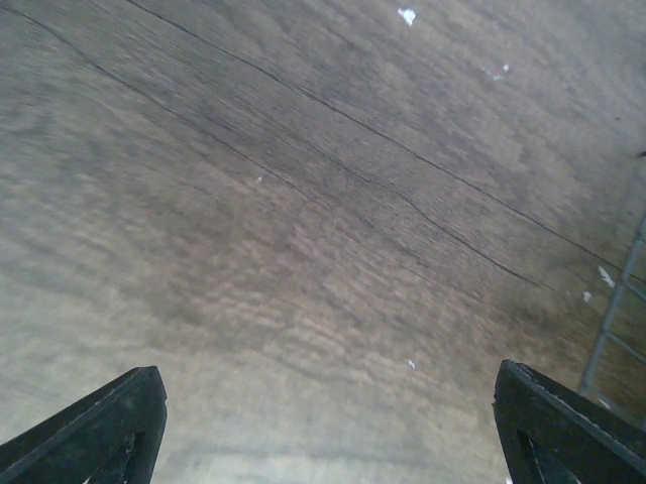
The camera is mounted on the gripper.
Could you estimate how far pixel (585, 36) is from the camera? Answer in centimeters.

24.0cm from the camera.

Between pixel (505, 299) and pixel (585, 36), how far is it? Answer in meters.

Close to 0.174m.

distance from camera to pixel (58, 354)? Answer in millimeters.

I'd estimate 141mm.

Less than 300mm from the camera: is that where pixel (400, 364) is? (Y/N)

Y

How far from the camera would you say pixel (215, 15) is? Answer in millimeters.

Its depth is about 170mm.

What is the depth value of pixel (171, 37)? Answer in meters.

The camera is 0.163m from pixel (171, 37).

